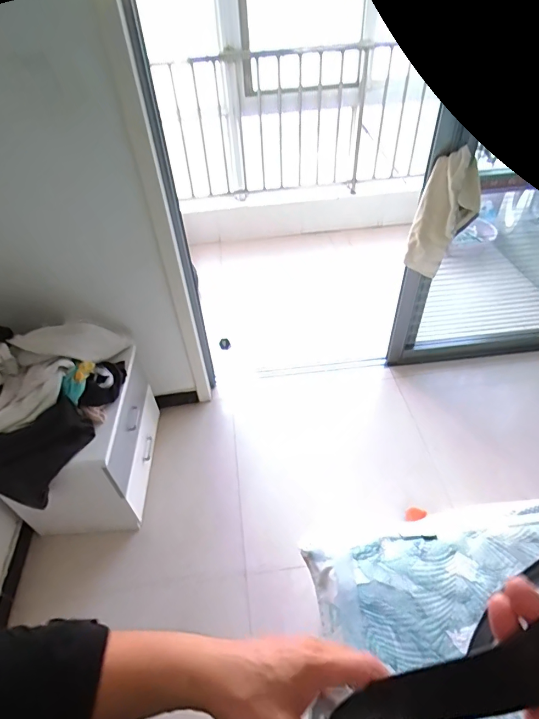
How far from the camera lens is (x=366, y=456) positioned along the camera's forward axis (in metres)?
1.70

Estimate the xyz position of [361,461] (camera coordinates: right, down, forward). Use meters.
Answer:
(0.364, 0.403, 1.674)

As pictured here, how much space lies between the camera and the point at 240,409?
1.98 metres

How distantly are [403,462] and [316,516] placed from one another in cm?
41.7

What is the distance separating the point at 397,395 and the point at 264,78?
196.1cm

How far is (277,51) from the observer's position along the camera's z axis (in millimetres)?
2388

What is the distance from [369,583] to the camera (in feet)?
3.29

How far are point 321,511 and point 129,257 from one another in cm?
114.7

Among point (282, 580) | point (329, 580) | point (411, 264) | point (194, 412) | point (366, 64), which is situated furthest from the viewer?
point (366, 64)

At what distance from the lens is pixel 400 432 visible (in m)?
1.79

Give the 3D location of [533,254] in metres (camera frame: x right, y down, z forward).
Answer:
(1.464, -0.580, 2.349)

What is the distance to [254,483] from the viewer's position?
66.01 inches

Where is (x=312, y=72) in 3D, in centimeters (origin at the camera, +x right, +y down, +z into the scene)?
(24.0, -161.9, 238.4)

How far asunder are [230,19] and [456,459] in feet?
8.13

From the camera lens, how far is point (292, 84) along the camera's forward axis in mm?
2438

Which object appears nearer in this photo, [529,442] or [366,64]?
[529,442]

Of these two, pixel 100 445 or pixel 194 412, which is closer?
pixel 100 445

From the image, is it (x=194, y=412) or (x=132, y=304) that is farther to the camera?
(x=194, y=412)

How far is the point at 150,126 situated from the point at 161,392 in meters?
1.05

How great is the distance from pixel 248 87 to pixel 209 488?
227.2cm

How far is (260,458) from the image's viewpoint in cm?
175.7

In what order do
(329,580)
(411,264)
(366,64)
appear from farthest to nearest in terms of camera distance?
(366,64), (411,264), (329,580)

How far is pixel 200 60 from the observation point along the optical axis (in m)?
2.36
